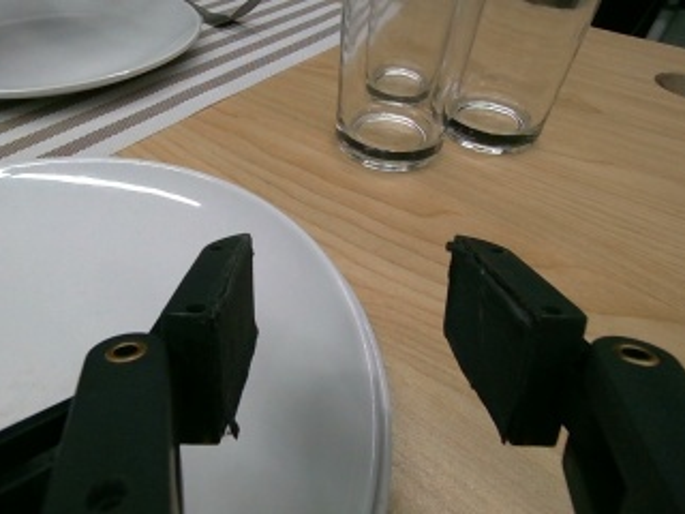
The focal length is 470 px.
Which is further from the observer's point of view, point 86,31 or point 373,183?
point 86,31

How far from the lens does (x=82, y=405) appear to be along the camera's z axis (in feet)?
0.18

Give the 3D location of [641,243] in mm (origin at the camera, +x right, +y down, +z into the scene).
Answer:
(131, -6, 211)

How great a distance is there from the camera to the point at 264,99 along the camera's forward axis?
0.28 m

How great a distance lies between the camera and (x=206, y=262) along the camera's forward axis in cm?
8.6

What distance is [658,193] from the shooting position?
0.24 meters

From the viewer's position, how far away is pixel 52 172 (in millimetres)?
175

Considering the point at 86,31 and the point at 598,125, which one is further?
the point at 86,31

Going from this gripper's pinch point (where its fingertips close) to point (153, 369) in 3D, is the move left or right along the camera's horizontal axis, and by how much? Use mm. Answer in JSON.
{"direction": "left", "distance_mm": 28}

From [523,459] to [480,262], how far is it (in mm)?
77

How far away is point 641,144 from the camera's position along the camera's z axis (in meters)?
0.28

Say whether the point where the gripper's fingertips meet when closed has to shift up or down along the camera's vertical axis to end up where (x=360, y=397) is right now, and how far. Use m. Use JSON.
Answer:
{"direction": "down", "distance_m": 0.030}

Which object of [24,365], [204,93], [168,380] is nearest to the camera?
[168,380]

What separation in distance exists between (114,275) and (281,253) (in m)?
0.06

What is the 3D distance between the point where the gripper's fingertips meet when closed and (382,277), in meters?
0.07

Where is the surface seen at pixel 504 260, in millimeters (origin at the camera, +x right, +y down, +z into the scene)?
(30, 1, 90)

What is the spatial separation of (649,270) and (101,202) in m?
0.22

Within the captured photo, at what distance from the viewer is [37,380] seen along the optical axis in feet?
0.43

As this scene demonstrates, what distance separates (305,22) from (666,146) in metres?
0.28

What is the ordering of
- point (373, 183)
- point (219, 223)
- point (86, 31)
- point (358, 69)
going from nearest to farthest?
point (219, 223)
point (358, 69)
point (373, 183)
point (86, 31)

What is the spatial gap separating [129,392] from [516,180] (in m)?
0.22

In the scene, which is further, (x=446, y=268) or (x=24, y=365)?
(x=446, y=268)

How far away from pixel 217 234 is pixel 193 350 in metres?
0.11

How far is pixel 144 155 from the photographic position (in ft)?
0.75

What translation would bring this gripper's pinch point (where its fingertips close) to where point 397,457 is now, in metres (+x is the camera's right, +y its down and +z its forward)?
(0.014, 0.050, 0.020)

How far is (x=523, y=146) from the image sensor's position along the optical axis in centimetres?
25.6

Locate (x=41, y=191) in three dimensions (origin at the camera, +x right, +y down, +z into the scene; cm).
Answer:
(-11.7, -2.5, 17.3)
